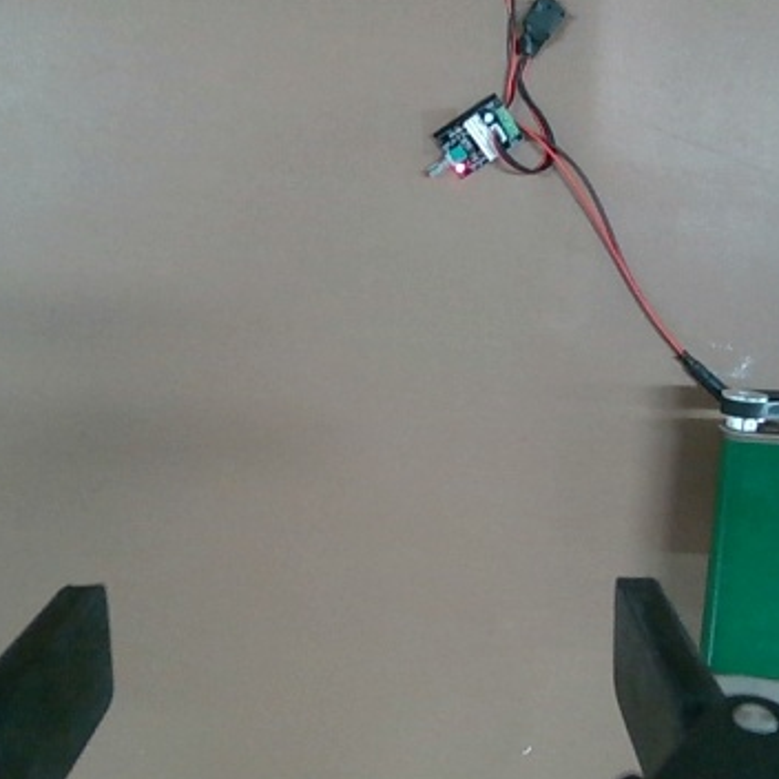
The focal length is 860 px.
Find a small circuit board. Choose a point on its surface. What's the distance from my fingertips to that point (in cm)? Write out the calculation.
Where the fingertips would meet: at (367, 601), depth ≈ 16.4 cm
Small circuit board: at (481, 133), depth ≈ 55.5 cm
Forward = object depth - fingertip depth = 55.5 - 16.4 = 39.1 cm
Right of the fingertips ≈ 4.9 cm
Down from the fingertips ≈ -15.5 cm
Total distance = √(forward² + right² + down²) = √(39.1² + 4.9² + (-15.5)²) = 42.3 cm
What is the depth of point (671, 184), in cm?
57.2
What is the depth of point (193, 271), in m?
0.572
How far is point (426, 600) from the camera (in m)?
0.595
